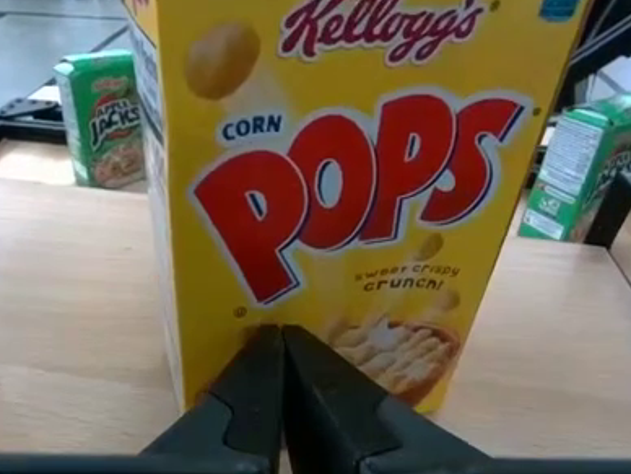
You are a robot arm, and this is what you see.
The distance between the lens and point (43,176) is 21 inches.
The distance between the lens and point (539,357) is 7 inches.
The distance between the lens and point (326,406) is 3 inches.
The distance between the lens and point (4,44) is 137 inches.
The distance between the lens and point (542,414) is 6 inches.
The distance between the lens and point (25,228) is 8 inches.
